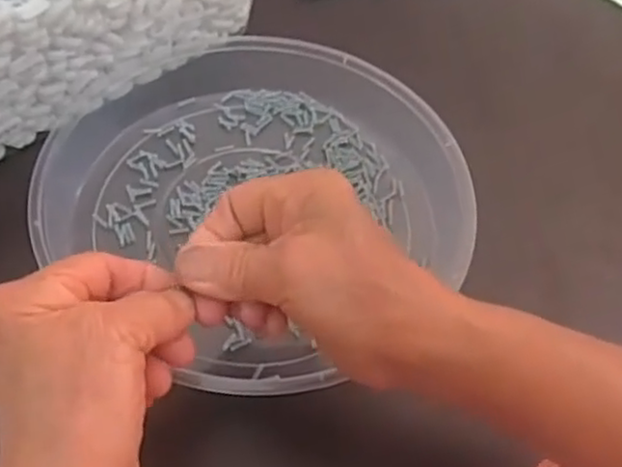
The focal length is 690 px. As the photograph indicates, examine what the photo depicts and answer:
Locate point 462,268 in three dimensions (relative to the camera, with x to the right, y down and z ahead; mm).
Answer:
(77, 18, 363)

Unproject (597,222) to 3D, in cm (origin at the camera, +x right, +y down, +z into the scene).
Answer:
(16.8, -0.7, 42.6)

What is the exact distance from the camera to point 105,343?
22.9cm

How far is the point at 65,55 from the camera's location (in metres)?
0.389

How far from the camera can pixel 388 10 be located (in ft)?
1.738

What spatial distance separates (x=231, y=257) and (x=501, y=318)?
10.6 cm

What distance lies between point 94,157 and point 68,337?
0.679 feet

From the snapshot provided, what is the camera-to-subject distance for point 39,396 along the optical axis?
21.6cm

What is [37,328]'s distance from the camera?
0.227m

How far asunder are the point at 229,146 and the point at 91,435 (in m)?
0.250

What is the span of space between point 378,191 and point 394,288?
17.1 centimetres

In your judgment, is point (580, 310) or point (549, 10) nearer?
point (580, 310)

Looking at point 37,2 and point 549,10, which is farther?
point 549,10

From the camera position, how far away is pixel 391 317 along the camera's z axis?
0.257 meters

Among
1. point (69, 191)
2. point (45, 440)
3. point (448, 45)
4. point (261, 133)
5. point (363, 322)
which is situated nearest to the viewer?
point (45, 440)

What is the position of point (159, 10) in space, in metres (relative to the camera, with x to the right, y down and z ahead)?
(-0.093, -0.136, 0.413)

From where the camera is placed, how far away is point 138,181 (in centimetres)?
41.1

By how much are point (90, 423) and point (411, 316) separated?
4.64 inches

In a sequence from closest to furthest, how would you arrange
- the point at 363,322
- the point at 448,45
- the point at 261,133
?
the point at 363,322 < the point at 261,133 < the point at 448,45

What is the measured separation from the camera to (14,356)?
0.223m

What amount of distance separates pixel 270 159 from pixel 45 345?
230 millimetres

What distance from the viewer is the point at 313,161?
43.3 cm

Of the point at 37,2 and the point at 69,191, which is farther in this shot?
the point at 69,191
